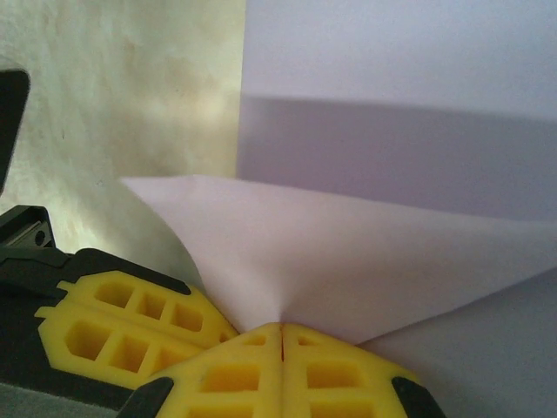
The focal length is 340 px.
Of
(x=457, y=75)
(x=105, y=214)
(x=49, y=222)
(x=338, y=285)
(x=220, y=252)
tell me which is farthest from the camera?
(x=105, y=214)

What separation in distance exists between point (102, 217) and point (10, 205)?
23.9 cm

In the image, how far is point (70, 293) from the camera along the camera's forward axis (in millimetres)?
97

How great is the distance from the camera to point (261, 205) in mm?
102

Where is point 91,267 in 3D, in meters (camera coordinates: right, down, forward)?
(-0.060, 0.018, 0.109)

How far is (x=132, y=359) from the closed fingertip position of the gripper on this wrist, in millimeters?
42

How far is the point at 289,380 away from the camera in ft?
0.21

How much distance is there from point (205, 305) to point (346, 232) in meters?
0.06

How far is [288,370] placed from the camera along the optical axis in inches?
2.63

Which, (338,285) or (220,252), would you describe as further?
(220,252)

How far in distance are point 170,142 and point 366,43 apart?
8.4 cm

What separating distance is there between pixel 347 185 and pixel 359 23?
35 millimetres

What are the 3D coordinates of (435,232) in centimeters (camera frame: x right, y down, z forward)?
(3.2, 0.4, 6.8)

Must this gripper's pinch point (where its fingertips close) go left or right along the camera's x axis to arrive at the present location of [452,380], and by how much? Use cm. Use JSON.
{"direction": "right", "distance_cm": 3.6}

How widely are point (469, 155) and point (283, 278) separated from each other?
56 mm

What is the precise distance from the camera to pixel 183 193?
0.410ft

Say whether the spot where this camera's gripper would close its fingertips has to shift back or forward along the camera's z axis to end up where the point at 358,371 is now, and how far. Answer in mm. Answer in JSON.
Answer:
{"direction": "back", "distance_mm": 25}

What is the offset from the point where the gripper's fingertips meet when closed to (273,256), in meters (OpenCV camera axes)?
(-0.002, -0.023, 0.005)

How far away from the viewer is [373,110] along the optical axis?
74 millimetres

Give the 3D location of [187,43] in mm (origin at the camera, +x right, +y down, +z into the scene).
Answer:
(-31, -57, 114)

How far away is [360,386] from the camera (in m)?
0.07

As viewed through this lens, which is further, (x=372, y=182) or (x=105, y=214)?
(x=105, y=214)

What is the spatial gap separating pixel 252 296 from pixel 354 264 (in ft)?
0.13

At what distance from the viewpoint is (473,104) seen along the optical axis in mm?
61

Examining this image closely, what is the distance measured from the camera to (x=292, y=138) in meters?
0.09

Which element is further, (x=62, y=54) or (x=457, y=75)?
(x=62, y=54)

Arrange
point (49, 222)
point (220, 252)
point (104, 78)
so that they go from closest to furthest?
point (220, 252)
point (49, 222)
point (104, 78)
